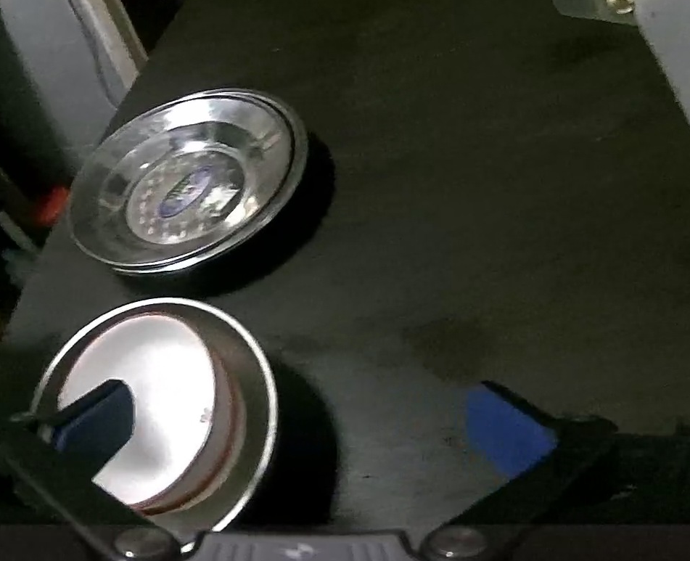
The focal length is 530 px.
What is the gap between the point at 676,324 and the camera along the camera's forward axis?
25.6 centimetres

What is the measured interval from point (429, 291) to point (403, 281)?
16mm

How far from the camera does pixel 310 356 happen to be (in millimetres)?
283

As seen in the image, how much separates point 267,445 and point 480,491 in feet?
0.334

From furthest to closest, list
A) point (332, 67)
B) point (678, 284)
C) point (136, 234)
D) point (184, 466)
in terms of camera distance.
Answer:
1. point (332, 67)
2. point (136, 234)
3. point (678, 284)
4. point (184, 466)

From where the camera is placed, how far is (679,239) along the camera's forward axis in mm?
284

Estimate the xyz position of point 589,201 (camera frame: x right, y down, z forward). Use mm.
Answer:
(152, -47, 310)

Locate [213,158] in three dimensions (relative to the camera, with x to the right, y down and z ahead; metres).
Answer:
(-0.092, -0.085, 0.366)

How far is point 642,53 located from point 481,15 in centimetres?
15.1

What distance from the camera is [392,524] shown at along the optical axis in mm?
229

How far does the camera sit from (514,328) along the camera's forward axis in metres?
0.274

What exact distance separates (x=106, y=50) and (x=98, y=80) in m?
0.085

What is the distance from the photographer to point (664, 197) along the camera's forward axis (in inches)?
11.87

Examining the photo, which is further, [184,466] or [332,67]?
[332,67]

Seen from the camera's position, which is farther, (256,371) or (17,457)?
(256,371)

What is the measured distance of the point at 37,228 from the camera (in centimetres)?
122.2

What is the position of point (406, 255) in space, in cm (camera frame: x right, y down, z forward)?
(3.5, -1.4, 30.9)

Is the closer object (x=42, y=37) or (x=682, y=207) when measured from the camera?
(x=682, y=207)

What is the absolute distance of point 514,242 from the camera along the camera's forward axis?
0.303 metres

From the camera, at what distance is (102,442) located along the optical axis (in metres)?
0.111

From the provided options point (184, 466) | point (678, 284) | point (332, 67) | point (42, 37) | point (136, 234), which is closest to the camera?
point (184, 466)

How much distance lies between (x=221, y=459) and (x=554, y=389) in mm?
161

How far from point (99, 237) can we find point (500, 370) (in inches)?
9.92
